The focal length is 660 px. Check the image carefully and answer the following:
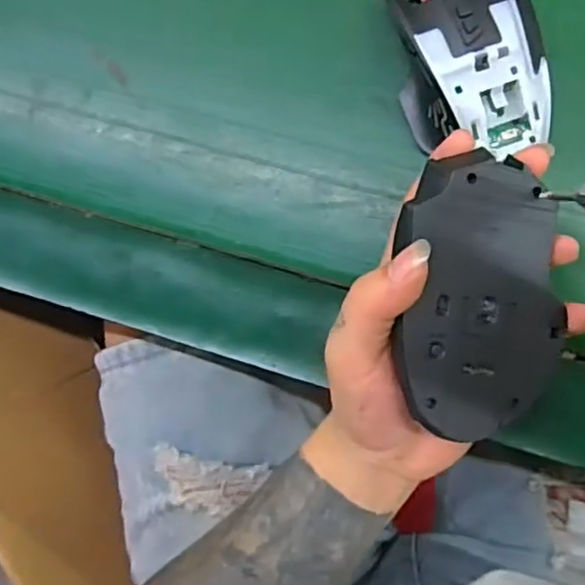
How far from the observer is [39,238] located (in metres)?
0.36

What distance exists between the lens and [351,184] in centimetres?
34.9

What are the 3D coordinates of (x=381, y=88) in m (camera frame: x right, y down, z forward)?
(0.050, -0.114, 0.351)

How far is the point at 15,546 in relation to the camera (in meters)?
0.52

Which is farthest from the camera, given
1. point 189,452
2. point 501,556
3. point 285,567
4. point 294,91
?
point 501,556

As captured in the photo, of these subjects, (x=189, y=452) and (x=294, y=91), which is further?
(x=189, y=452)

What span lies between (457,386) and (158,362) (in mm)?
219

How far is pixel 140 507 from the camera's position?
0.45m

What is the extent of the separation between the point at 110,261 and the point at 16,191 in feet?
0.24

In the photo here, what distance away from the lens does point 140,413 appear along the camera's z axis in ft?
1.42

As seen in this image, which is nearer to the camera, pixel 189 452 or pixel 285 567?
pixel 285 567

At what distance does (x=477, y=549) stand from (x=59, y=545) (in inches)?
12.53

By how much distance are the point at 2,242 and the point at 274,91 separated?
17.1cm

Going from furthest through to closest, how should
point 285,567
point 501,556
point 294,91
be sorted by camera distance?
point 501,556
point 294,91
point 285,567

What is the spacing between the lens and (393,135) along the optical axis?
347mm

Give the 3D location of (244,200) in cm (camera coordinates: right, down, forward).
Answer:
(-2.5, -5.2, 35.6)

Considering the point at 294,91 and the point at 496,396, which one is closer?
the point at 496,396

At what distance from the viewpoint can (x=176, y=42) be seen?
369 millimetres

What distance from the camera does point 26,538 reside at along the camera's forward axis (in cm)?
52.5

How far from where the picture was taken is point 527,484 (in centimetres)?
47.1

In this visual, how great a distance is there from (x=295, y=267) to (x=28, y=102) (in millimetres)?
178

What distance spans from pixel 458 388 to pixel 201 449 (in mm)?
204

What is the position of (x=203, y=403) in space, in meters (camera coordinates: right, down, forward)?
(-0.054, 0.066, 0.417)
